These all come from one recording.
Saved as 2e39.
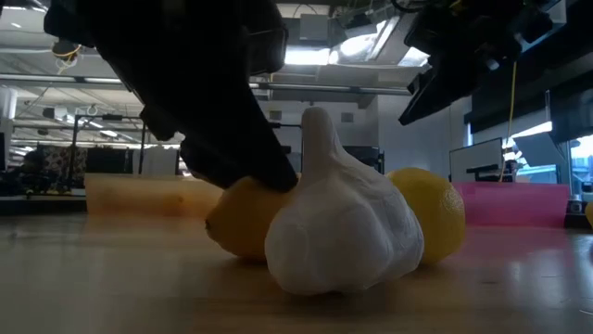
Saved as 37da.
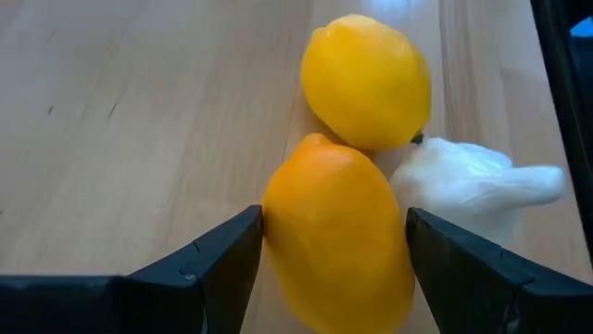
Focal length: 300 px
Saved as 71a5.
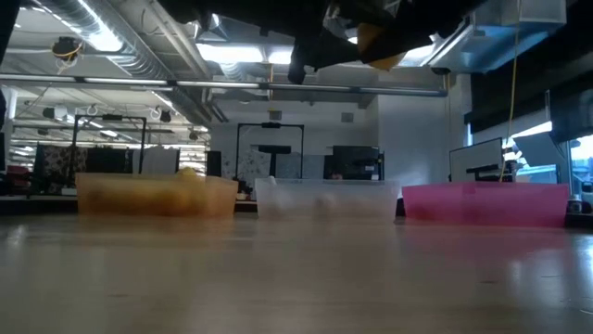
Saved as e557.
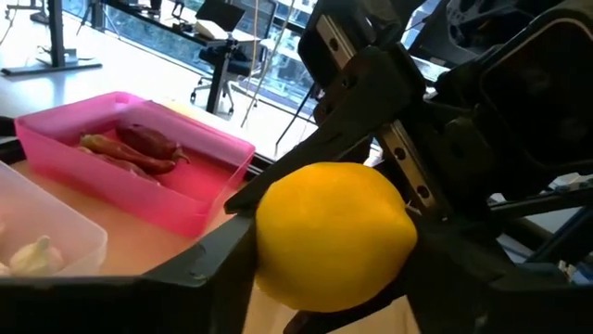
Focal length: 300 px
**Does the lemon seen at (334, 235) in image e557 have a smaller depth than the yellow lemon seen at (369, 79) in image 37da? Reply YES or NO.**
YES

